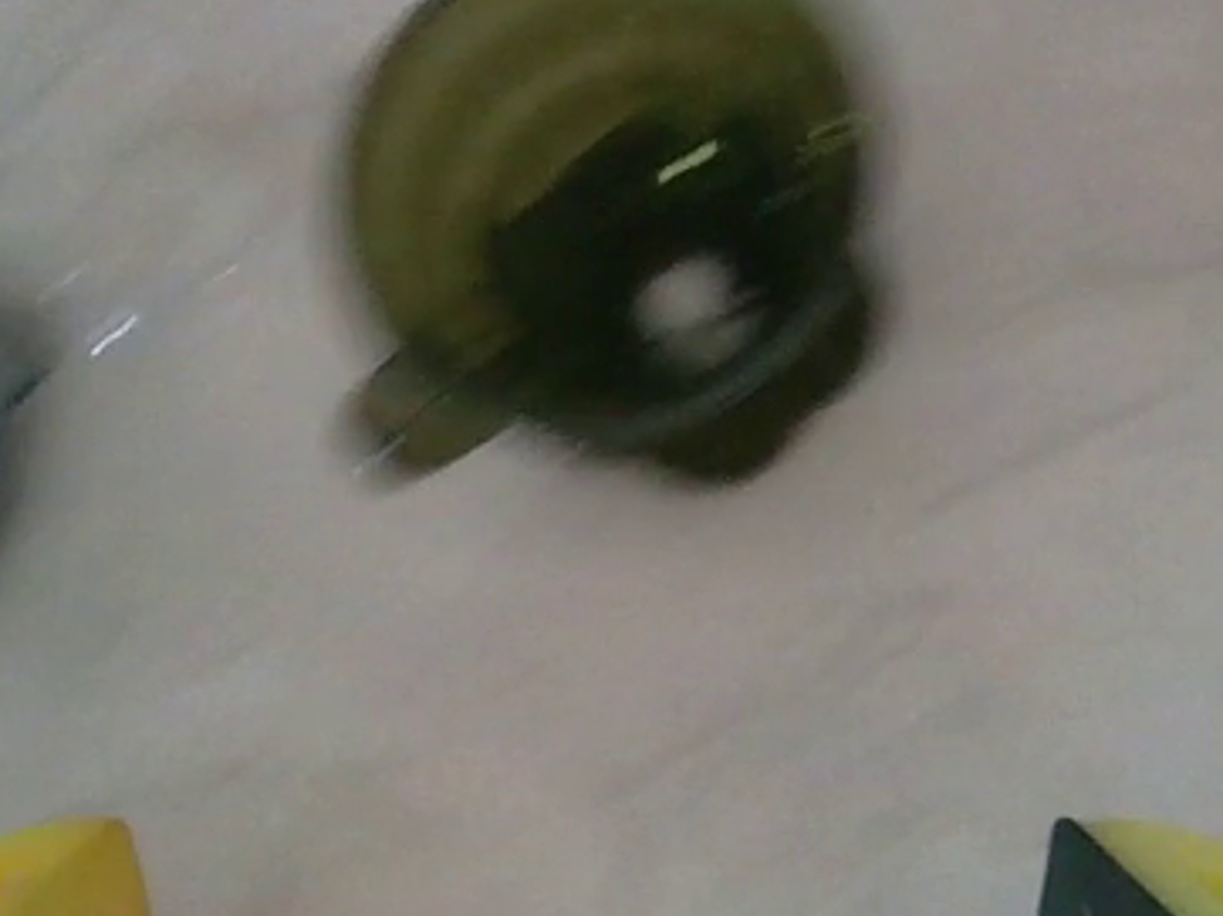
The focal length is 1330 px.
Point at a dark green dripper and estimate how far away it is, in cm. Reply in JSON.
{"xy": [609, 126], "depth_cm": 29.0}
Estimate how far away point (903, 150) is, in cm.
31.5
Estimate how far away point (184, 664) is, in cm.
33.7
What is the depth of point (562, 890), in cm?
29.7
